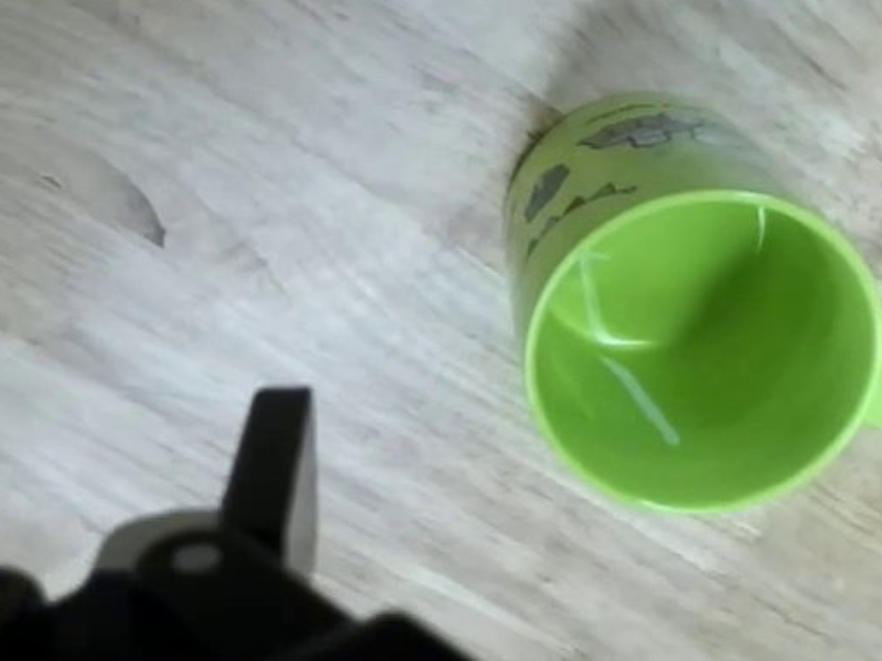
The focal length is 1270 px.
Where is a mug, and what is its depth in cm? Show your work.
Position in the image: (694, 356)
Edges: (530, 144), (810, 477)
Apparent size = sqrt((810 - 530)^2 + (477 - 144)^2) = 435 px
Real size: about 12.0 cm
Distance from the camera = focal length * real size / apparent size = 1270 * 12.0 / 435 = 35.0 cm
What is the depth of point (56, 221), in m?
0.387
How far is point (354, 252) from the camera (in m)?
0.391
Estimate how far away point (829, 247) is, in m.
0.295
